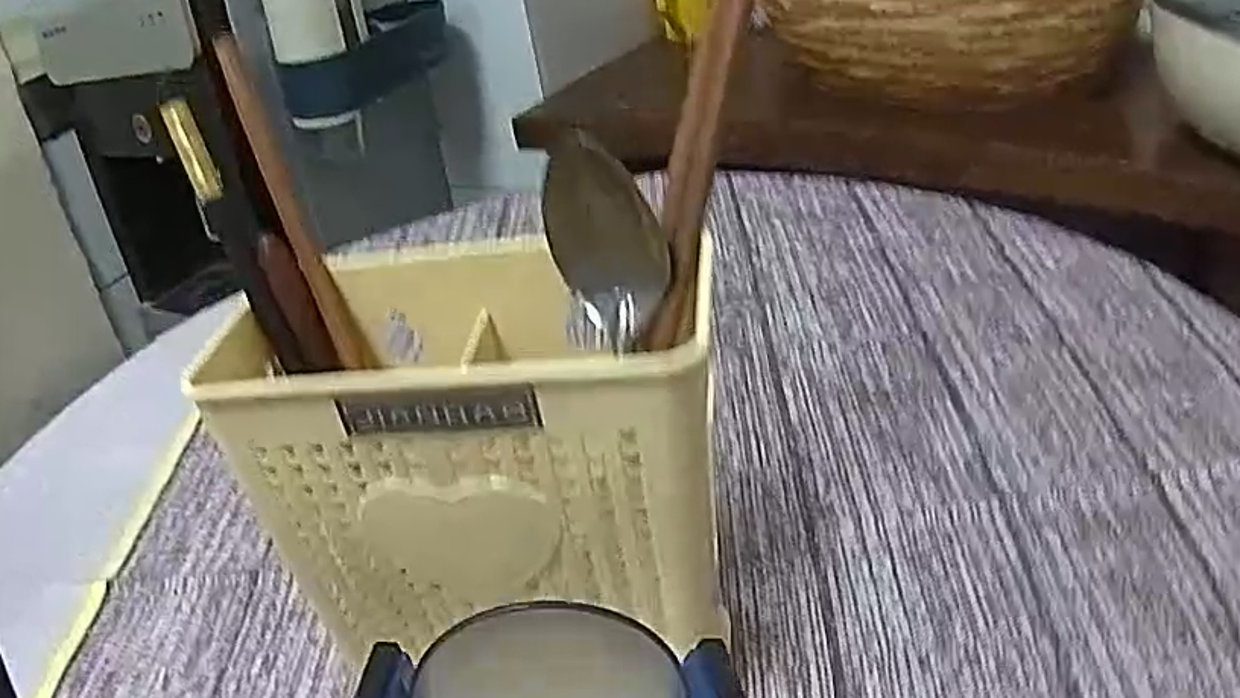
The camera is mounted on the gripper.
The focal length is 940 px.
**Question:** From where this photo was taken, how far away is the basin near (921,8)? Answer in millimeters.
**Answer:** 627 millimeters

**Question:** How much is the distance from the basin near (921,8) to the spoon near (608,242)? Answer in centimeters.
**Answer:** 54.1 centimeters

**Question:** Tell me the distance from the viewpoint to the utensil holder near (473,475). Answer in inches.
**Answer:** 9.3 inches

